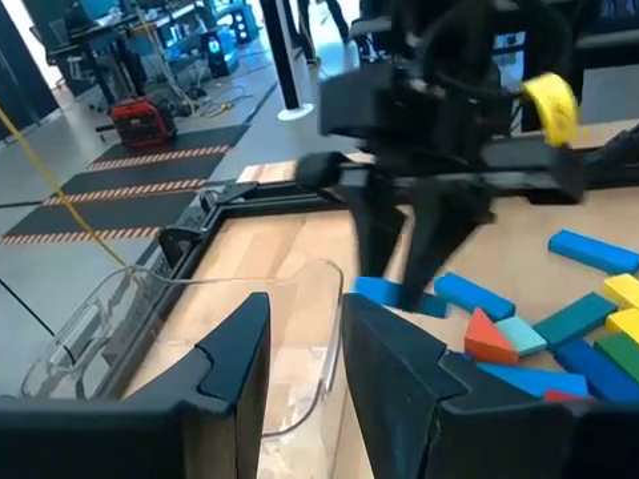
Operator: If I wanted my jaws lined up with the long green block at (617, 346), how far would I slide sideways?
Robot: Right 26.3 cm.
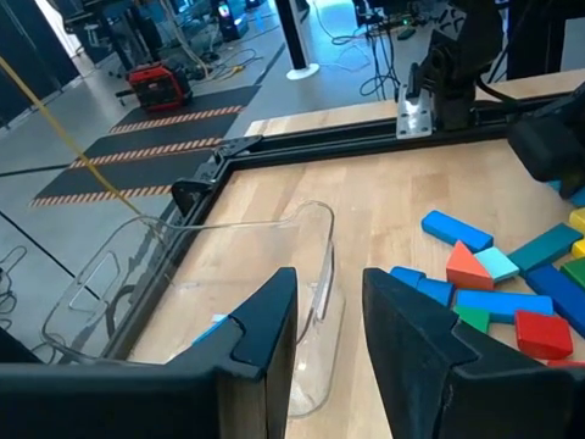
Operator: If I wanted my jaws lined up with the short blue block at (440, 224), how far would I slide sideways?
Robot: Right 14.9 cm.
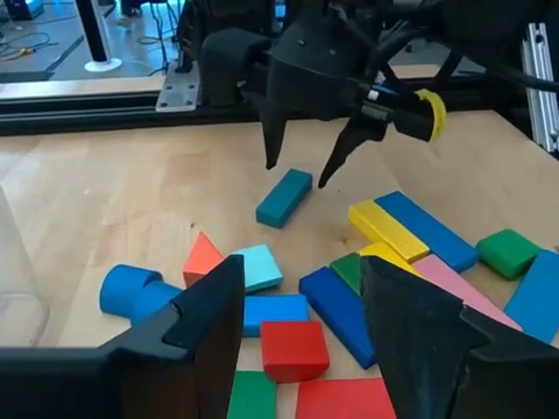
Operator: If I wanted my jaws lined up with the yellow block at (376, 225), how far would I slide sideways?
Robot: Right 7.7 cm.
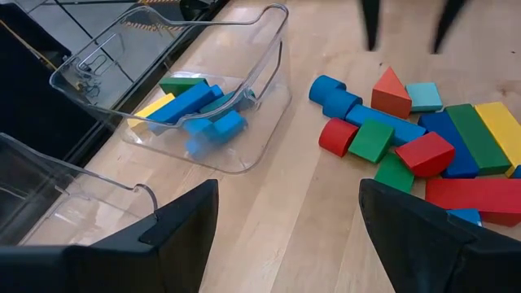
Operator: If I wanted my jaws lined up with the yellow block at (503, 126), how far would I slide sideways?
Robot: Right 20.6 cm.
